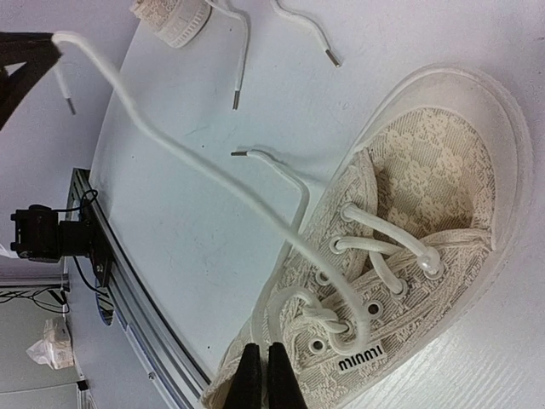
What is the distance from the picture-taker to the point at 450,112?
0.100 m

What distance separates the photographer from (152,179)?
0.352 metres

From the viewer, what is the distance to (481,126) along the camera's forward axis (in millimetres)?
91

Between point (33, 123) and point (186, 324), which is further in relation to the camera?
point (33, 123)

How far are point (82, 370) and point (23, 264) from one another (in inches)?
12.67

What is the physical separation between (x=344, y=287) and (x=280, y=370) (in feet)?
0.183

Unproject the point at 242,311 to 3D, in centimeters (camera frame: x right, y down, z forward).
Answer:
(-2.1, 9.0, 23.7)

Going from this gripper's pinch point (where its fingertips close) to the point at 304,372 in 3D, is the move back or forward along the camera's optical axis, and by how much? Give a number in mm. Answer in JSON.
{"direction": "back", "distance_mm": 21}

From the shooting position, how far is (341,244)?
0.417 ft

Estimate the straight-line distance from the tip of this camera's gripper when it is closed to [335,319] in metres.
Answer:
0.038

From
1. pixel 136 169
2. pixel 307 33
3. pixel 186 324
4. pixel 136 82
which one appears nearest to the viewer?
pixel 307 33

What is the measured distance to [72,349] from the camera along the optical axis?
25.72 inches

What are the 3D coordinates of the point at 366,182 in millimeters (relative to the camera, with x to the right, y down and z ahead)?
(44, -10, 125)

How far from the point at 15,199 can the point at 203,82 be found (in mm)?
529

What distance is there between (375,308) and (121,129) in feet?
1.561

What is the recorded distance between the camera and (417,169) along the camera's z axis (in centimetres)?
12.2

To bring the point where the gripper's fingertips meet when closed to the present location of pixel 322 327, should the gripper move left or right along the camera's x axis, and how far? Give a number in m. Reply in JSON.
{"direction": "right", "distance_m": 0.023}

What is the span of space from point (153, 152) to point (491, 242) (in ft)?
1.190

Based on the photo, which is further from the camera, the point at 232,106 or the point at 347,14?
the point at 232,106

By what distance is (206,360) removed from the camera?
26.7cm

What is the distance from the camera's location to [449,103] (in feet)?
0.325

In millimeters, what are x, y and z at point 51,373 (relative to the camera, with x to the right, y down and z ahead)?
(-1203, 940, 1148)

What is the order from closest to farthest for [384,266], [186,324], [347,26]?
[384,266] → [347,26] → [186,324]

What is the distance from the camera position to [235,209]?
249 mm

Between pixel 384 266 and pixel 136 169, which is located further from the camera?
pixel 136 169

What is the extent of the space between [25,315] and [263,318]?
3.138 feet

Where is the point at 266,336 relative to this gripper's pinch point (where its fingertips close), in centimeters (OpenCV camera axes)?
(-0.2, 1.4, 4.2)
